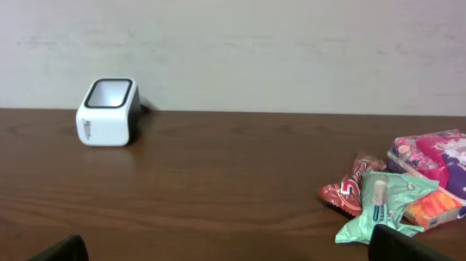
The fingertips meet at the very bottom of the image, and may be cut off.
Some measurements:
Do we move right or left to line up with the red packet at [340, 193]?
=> The answer is right.
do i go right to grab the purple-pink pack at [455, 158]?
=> yes
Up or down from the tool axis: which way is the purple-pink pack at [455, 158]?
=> You'd move down.
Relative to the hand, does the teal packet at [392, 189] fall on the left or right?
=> Right, I think.
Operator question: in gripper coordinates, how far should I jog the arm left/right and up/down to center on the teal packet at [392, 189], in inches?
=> Move the gripper 7.7 in right and 3.9 in down.
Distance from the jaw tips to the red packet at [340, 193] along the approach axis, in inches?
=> That'd be 8.0 in.
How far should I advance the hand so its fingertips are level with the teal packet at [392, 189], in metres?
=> 0.204 m forward.
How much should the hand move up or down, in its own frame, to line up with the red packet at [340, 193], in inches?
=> In the gripper's frame, the vertical correction needed to align with the red packet at [340, 193] is 4.1 in down.
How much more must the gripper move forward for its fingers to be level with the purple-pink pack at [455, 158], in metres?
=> 0.239 m along the approach axis.
